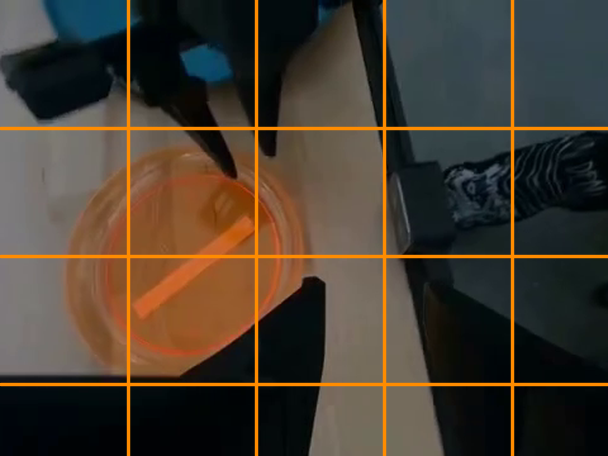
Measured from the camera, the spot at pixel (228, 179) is 276 mm away.
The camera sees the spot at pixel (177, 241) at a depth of 269 mm.
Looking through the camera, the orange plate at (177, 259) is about 266 mm away.
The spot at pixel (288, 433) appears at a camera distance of 62 mm.
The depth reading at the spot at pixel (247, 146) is 280 mm.
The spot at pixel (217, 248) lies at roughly 264 mm from the camera.
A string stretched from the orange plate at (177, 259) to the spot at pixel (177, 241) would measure 11 mm.
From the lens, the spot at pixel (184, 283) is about 261 mm away.
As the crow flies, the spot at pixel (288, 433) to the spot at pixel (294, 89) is 257 mm.
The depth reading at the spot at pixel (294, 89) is 286 mm.
